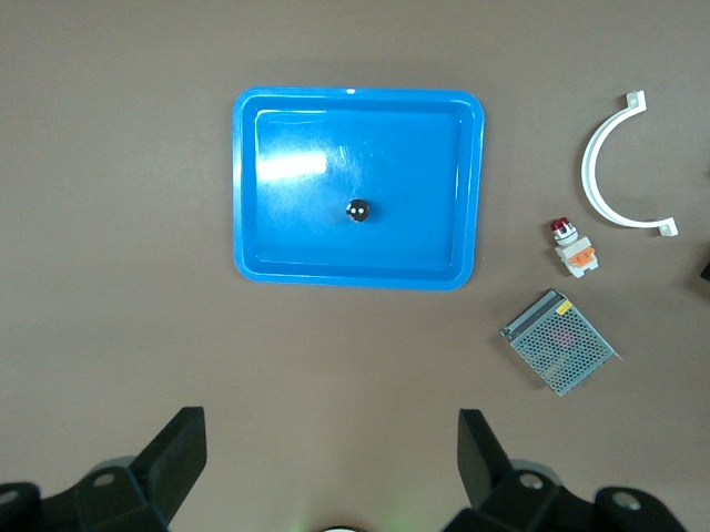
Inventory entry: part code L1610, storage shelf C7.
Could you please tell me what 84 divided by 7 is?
84 divided by 7 is 12.

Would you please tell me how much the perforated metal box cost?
Sorry, I can't tell its price.

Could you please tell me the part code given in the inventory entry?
The part code is L1610.

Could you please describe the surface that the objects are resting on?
They are resting on a plain, smooth grey-brown surface.

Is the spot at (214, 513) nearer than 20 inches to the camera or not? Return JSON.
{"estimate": false}

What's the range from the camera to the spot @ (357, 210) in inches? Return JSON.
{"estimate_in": 22.4}

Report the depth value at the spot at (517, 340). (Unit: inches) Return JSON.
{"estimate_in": 23.4}

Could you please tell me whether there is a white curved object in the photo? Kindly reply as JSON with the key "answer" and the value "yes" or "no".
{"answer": "yes"}

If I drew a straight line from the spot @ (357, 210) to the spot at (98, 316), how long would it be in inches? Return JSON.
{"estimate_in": 17.5}

